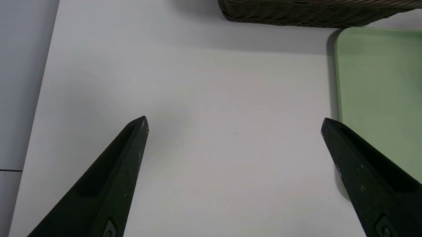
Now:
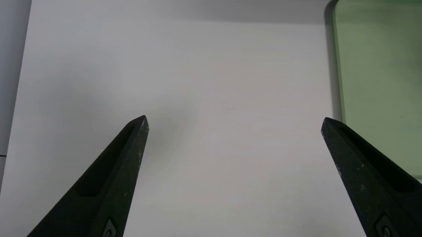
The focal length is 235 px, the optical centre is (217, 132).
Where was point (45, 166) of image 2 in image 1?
[58, 182]
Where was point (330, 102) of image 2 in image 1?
hidden
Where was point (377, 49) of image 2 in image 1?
[377, 79]
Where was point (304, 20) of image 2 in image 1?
[306, 51]
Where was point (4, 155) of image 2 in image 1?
[21, 170]
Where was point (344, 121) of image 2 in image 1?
hidden
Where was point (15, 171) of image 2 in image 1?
[30, 186]
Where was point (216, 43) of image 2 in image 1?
[223, 70]
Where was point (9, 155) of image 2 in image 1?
[25, 171]
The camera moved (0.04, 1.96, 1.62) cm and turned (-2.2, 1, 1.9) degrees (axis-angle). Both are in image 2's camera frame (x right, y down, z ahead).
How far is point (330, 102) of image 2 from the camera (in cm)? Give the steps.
Match in image 1: hidden, so can't triangulate
Depth by eye ≈ 31.5 cm
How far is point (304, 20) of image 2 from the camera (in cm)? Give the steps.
Match in image 1: (306, 51)
Lens distortion: small
Corrected for the turn = (306, 51) rotated by (2.2, -1, -1.9) degrees = (300, 38)
Disparity in y = 38 − 20 = 18 px
Pixels from centre = 38 − 132 = -94 px
Depth = (focal length × move down − pixels from centre × move ahead) / disparity = (235 × 1.96 − (-94) × 1.62) / 18 = (460.6 − (-152.28)) / 18 = 612.88 / 18 = 34.0 cm
